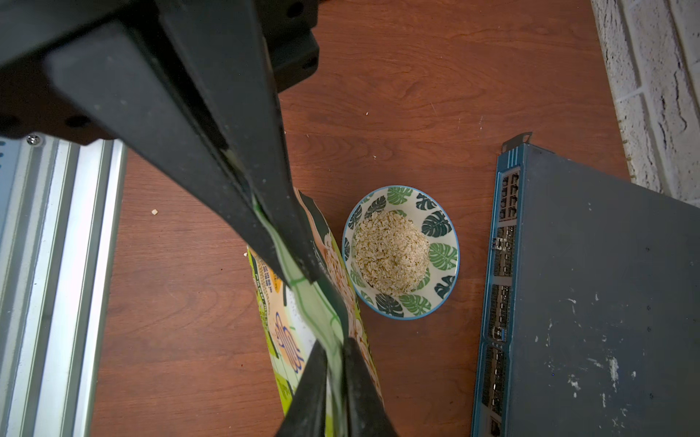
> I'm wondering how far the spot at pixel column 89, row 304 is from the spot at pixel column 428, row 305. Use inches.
13.0 inches
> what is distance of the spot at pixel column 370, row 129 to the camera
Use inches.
12.7 inches
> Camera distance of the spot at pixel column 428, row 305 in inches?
9.6 inches
